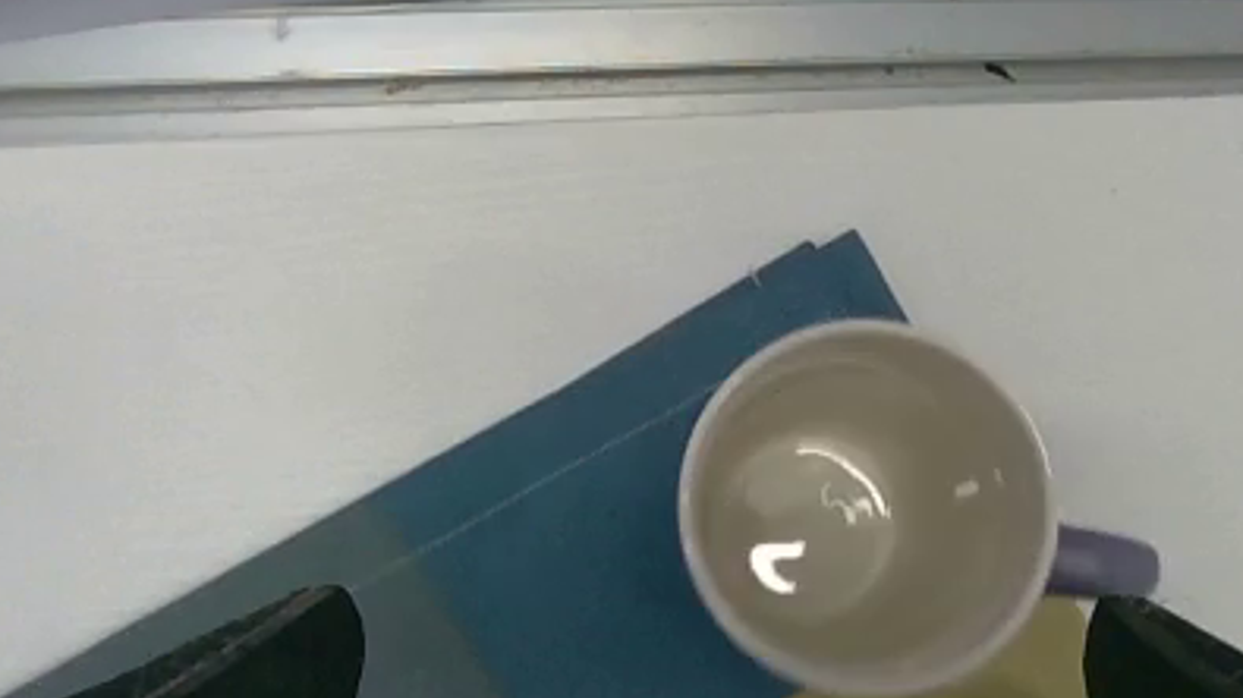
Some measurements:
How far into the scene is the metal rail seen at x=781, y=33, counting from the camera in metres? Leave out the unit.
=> 0.361
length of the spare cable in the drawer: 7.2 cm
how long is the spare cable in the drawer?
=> the spare cable is 7.2 cm long.
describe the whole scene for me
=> a camera looks down on a white surface with a silvery metal strip running along the top. a mug with a pale inside and a purple handle sits over a flat blue and grey item, with something yellowish poking out beneath it. dark gripper fingers reach in from the bottom left and bottom right.
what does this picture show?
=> an empty mug seen from above, sitting over a blue, flat item on a white surface, with dark gripper fingers at the bottom edge.
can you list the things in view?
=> there's a mug, a flat blue and grey item, a bit of something yellowish, a white surface, a metal strip and two dark gripper fingers.
